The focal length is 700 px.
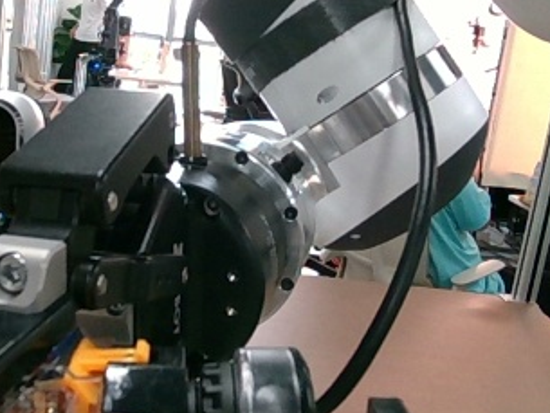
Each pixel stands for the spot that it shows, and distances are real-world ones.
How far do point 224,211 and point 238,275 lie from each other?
0.03 m

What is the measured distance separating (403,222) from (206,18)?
0.15m

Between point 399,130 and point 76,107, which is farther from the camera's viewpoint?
point 399,130

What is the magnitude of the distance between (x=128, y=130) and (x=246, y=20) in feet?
0.48

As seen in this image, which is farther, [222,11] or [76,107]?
[222,11]

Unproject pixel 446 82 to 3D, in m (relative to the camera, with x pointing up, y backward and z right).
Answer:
(0.063, -0.358, 0.086)

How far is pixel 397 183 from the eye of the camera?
13.87 inches

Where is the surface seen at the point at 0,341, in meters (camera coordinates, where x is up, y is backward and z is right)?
(-0.028, -0.142, -0.057)

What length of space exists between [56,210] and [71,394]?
6.0 cm

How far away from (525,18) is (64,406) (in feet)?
1.38

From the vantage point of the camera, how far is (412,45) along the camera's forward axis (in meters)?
0.34

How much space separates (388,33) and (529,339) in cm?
123.1

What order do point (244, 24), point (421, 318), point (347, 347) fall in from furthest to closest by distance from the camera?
point (421, 318) > point (347, 347) > point (244, 24)

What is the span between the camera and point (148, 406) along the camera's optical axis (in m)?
0.15

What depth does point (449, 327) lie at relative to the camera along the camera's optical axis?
143.9cm

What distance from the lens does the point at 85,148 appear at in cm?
21.0

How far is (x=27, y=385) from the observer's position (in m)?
0.14

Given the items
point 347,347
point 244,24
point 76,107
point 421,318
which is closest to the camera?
point 76,107

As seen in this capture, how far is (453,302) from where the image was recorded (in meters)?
1.59

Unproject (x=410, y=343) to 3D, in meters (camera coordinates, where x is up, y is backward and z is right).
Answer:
(-0.247, -1.325, 0.243)

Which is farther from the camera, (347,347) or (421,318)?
(421,318)

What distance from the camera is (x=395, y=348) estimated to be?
1296 millimetres

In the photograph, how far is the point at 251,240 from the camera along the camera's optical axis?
0.29m
